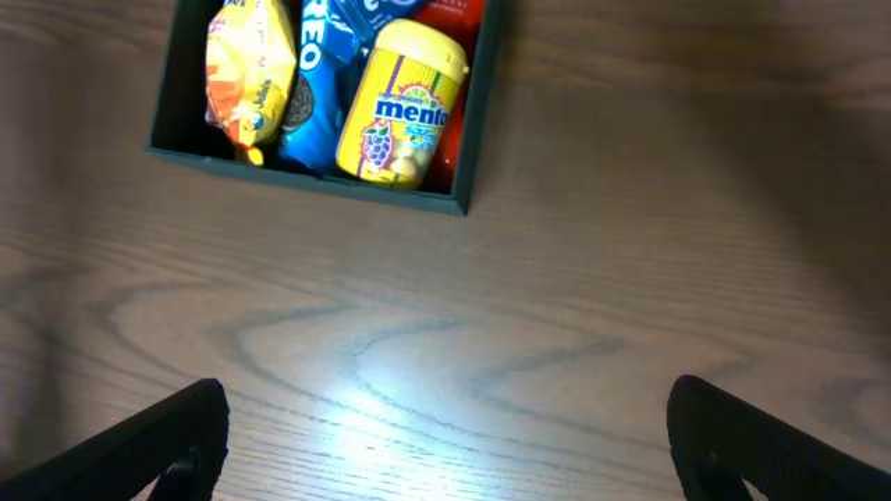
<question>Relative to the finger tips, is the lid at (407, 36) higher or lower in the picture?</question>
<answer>Higher</answer>
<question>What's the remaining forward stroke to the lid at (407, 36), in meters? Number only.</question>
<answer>0.202</answer>
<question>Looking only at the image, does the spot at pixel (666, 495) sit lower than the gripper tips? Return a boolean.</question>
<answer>True</answer>
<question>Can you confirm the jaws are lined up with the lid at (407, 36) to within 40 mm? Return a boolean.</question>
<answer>False</answer>
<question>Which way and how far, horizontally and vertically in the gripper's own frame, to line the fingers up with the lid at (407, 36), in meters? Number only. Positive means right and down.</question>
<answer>-0.020, -0.074</answer>
